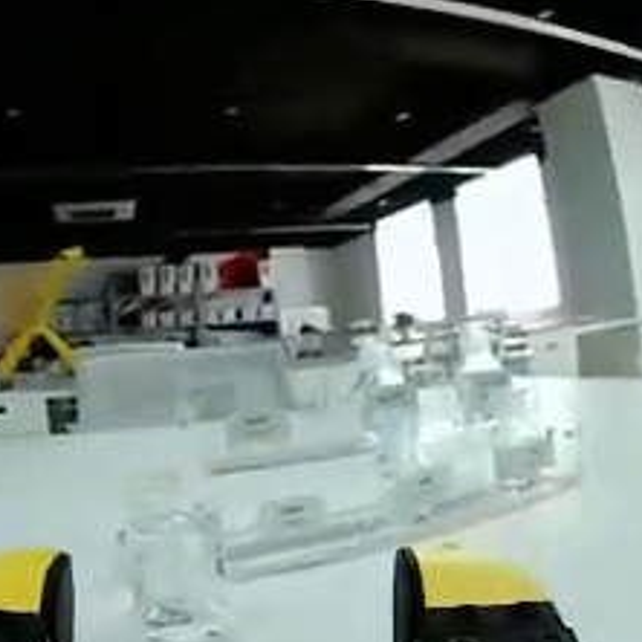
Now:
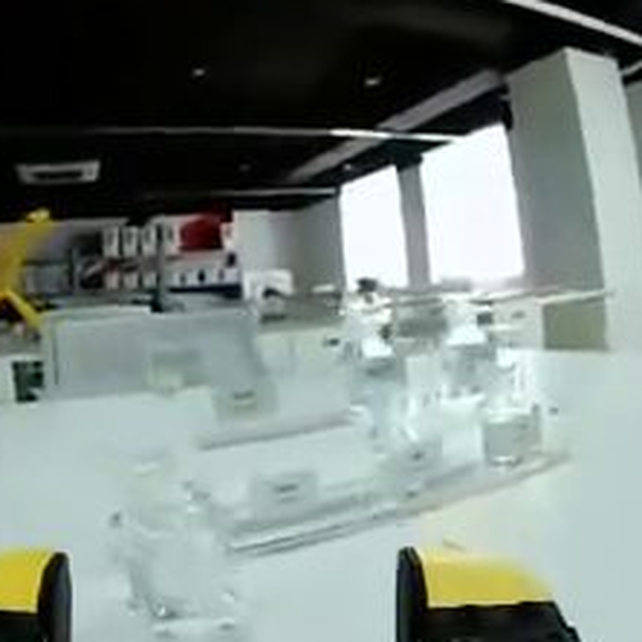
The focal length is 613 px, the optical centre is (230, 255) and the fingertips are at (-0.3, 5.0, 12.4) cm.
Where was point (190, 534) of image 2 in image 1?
[178, 537]
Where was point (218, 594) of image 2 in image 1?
[206, 601]
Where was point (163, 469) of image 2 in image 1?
[168, 487]
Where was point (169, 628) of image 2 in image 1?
[161, 634]
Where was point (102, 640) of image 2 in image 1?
out of view
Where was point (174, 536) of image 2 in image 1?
[163, 538]
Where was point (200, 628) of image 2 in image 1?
[190, 635]
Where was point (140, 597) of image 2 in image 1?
[137, 604]
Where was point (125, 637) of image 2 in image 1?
out of view
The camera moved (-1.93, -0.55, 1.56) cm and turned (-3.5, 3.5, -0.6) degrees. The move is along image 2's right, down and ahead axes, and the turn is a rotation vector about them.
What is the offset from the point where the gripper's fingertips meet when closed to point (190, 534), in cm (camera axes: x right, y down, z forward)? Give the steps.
Match in image 1: (178, 537)
Lens distortion: significant, but it mostly cancels in the depth
Corrected for the turn = (178, 537) rotated by (3.5, -3.5, 0.6) degrees = (139, 494)
Disparity in x = 139 - 190 = -51 px
Pixels from centre = 139 - 230 = -91 px
Depth = (focal length · move right - pixels from centre · move ahead) / disparity = (613 · (-1.93) - (-91) · 1.56) / (-51) = (-1183.09 - (-141.96)) / (-51) = -1041.13 / (-51) = 20.4 cm
Right of the camera ≈ -1.5 cm
Down from the camera ≈ 10.0 cm
From the fingertips = (right, down, depth) - fingertips = (-1.5, 10.0, 20.4) - (-0.3, 5.0, 12.4) = (-1.2, 5.0, 8.0) cm
Is that point where the fingertips would close? no
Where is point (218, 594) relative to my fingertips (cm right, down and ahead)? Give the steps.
Match in image 1: (206, 601)
Lens distortion: significant, but it mostly cancels in the depth
Corrected for the turn = (206, 601) rotated by (3.5, -3.5, 0.6) degrees = (166, 554)
Disparity in x = 166 - 218 = -52 px
Pixels from centre = 166 - 230 = -64 px
Depth = (focal length · move right - pixels from centre · move ahead) / disparity = (613 · (-1.93) - (-64) · 1.56) / (-52) = (-1183.09 - (-99.84)) / (-52) = -1083.25 / (-52) = 20.8 cm
Right of the camera ≈ -0.5 cm
Down from the camera ≈ 12.9 cm
From the fingertips = (right, down, depth) - fingertips = (-0.5, 12.9, 20.8) - (-0.3, 5.0, 12.4) = (-0.2, 7.9, 8.4) cm
Is that point where the fingertips would close? no
